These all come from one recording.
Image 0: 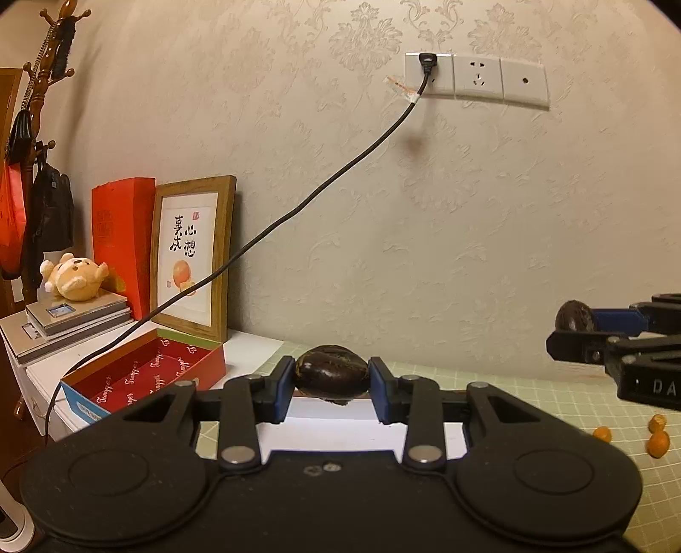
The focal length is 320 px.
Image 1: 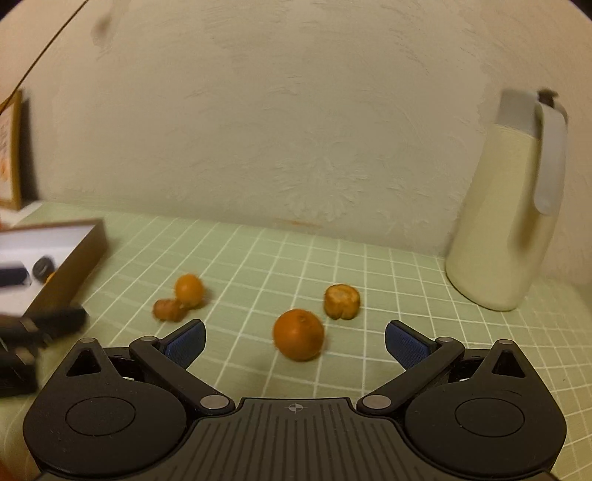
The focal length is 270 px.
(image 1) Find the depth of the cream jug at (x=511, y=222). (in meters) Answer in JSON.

{"result_m": 0.235}

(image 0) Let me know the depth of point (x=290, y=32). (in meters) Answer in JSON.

{"result_m": 0.505}

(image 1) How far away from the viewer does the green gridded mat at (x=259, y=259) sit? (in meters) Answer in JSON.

{"result_m": 0.353}

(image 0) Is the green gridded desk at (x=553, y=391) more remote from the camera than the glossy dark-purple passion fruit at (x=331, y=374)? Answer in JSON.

{"result": true}

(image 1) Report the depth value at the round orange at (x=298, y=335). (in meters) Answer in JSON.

{"result_m": 0.211}

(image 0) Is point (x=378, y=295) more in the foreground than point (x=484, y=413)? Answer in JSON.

{"result": false}

